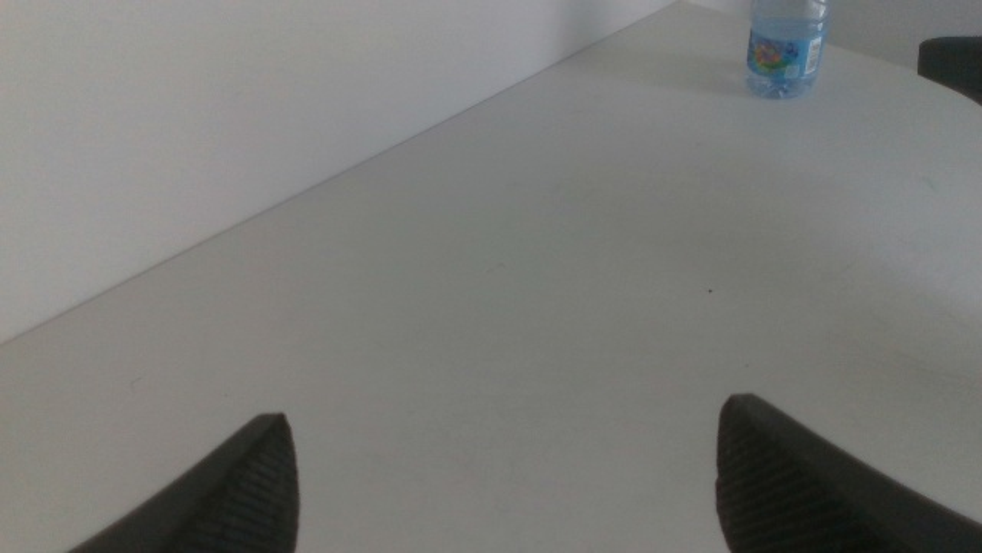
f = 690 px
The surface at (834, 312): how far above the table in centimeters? 0 cm
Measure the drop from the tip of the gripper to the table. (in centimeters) 25 cm
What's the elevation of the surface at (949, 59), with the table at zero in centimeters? 14 cm
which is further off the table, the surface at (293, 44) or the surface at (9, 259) the surface at (293, 44)
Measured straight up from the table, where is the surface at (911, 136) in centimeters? 0 cm
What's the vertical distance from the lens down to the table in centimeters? 36 cm
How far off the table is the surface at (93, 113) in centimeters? 14 cm
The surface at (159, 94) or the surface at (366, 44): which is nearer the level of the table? the surface at (366, 44)
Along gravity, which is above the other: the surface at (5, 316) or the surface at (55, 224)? the surface at (55, 224)
